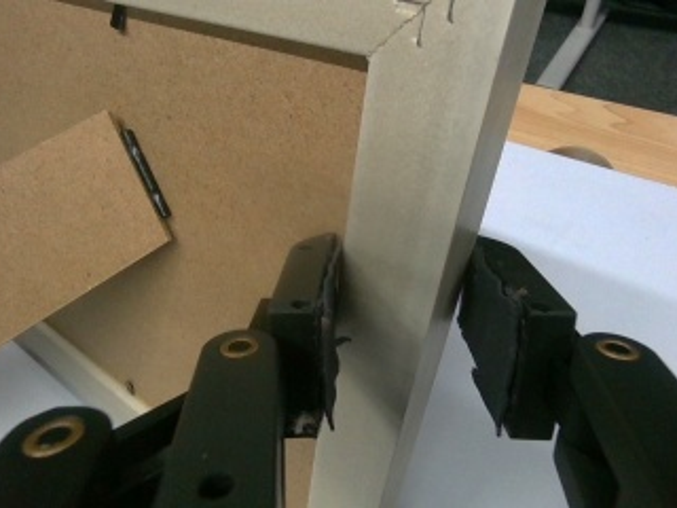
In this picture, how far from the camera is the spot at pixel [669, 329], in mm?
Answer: 218
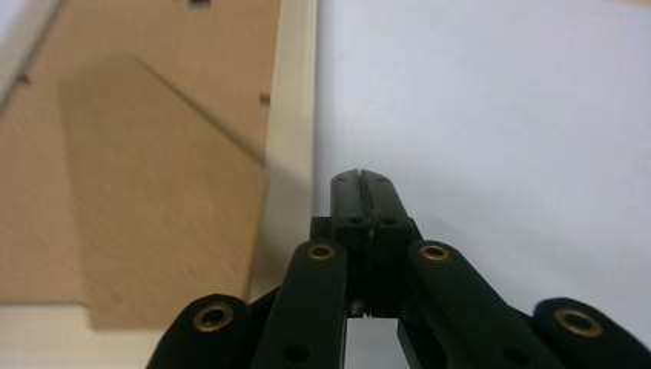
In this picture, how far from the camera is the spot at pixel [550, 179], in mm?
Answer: 165
